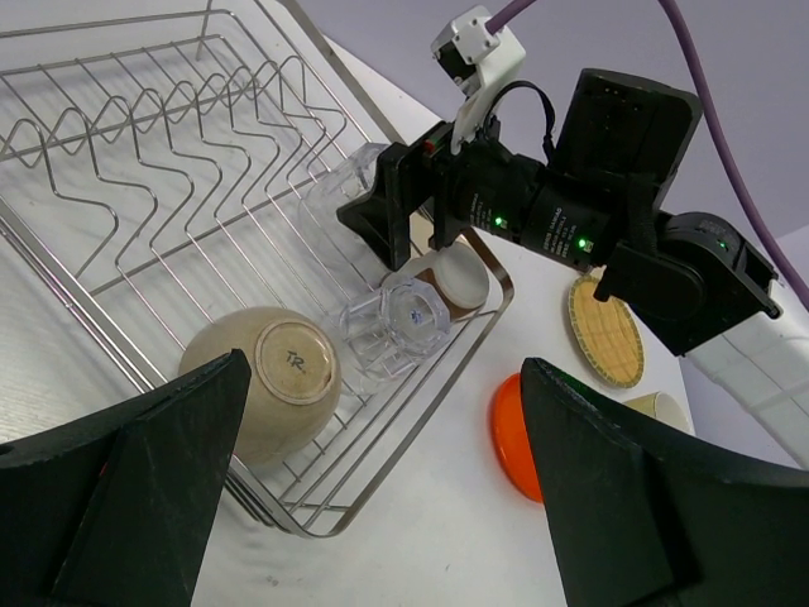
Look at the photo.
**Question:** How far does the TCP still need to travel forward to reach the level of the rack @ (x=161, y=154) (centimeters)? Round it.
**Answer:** 29 centimeters.

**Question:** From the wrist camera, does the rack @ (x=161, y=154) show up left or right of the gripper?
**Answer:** Left.

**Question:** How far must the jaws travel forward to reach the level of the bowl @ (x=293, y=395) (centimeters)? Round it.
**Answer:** Approximately 8 centimeters.

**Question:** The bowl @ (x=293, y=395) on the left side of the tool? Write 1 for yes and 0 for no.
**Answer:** 1

